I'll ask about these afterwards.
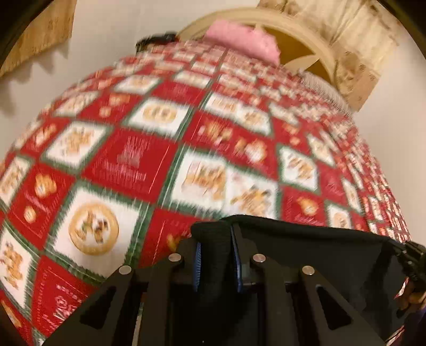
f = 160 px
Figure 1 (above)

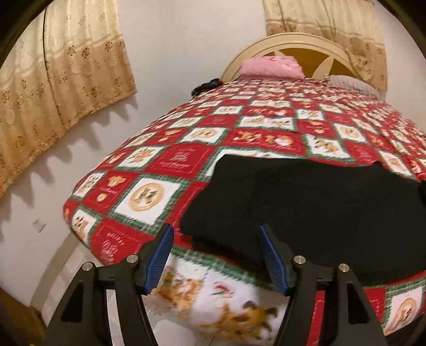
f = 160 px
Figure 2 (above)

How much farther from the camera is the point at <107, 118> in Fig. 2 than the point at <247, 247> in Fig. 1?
888 mm
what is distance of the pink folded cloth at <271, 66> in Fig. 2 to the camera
1051 mm
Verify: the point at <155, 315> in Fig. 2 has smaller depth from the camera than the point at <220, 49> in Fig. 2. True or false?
true
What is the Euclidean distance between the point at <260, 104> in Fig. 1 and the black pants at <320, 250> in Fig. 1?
339 mm
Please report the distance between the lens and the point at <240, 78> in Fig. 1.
461 mm
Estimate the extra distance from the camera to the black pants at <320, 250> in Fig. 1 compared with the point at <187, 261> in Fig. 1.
90 mm
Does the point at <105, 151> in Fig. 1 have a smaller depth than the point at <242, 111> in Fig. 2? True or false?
true
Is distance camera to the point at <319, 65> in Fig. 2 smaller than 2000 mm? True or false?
true
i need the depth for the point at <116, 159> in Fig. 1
163 mm
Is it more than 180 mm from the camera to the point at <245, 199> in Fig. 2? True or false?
false
